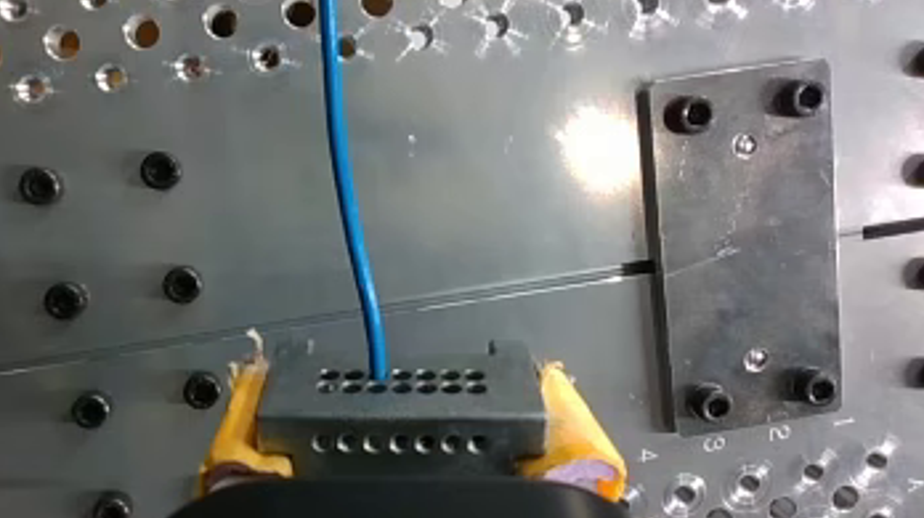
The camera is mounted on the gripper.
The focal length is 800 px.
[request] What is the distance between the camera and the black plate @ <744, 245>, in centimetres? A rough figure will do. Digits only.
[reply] 22
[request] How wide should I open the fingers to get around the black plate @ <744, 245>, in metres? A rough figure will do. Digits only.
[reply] 0.05
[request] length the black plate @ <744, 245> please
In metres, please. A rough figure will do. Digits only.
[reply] 0.10
